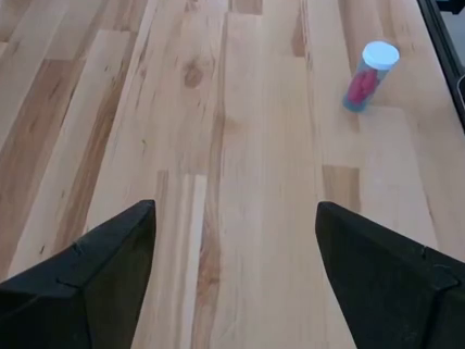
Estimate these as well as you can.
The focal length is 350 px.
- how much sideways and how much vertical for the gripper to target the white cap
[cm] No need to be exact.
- 12 centimetres right; 4 centimetres up
